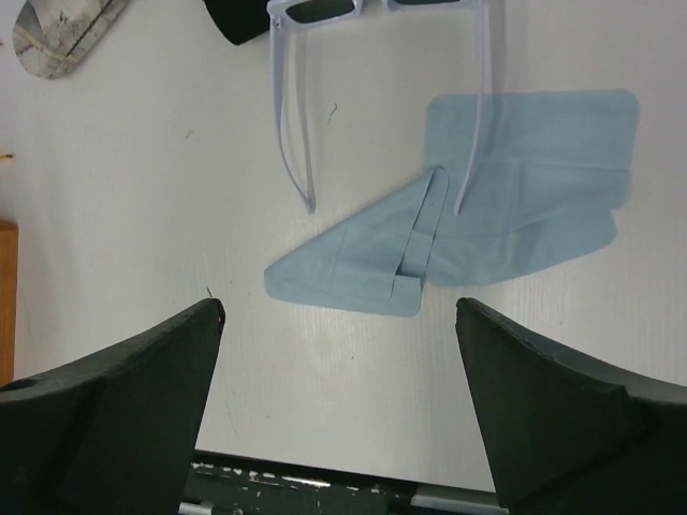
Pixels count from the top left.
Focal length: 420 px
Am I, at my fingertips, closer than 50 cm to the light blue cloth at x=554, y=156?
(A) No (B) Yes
(B) Yes
